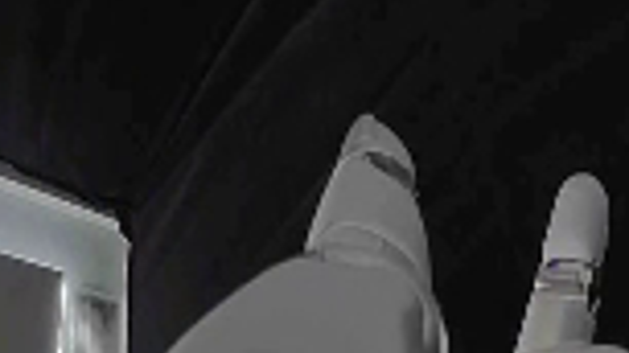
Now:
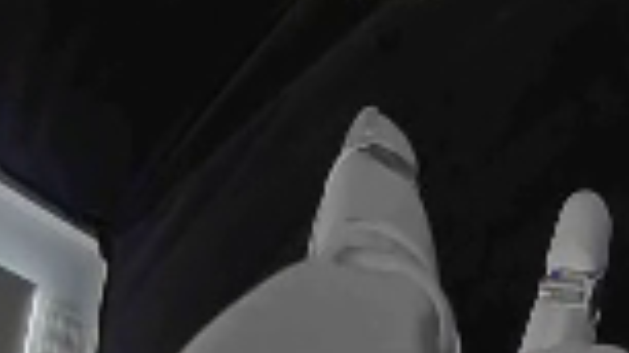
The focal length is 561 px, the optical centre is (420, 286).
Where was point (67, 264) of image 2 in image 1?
[90, 248]
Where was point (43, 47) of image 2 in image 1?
[40, 43]
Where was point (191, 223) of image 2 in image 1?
[203, 187]
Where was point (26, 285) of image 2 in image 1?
[52, 275]
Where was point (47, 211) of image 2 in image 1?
[64, 200]
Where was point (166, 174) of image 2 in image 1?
[175, 143]
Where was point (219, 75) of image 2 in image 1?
[216, 38]
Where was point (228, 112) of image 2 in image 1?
[227, 73]
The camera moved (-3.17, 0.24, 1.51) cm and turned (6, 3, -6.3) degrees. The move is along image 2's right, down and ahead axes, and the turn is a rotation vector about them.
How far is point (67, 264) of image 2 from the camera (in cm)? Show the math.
Match in image 1: (90, 248)
Lens distortion: too large to triangulate
Depth by eye ≈ 154.2 cm
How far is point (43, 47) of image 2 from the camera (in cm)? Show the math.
Match in image 1: (40, 43)
Lens distortion: too large to triangulate
Depth by eye ≈ 116.0 cm
